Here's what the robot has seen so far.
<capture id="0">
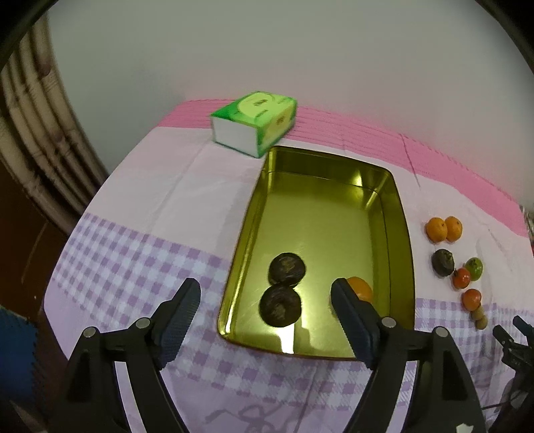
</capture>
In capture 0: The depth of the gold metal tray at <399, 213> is 0.211 m.
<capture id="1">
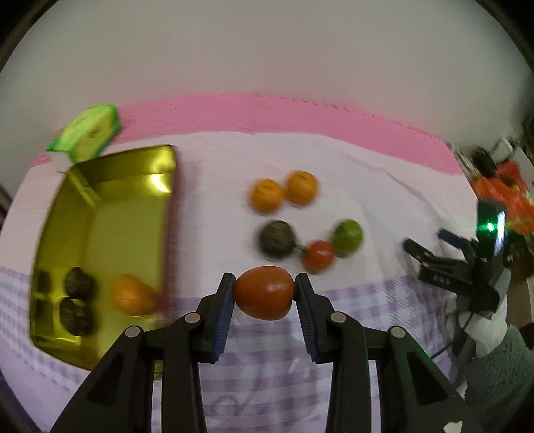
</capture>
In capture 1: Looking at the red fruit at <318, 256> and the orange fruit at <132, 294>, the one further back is the red fruit.
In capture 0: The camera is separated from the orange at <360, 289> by 0.179 m.
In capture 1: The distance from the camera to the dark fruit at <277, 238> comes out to 0.193 m.
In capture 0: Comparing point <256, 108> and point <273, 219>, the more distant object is point <256, 108>.
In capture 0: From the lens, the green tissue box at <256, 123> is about 0.269 m away.
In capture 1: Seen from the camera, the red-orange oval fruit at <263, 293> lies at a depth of 0.102 m.
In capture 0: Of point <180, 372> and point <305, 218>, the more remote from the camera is point <305, 218>.
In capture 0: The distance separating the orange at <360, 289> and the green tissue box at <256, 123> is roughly 0.252 m.
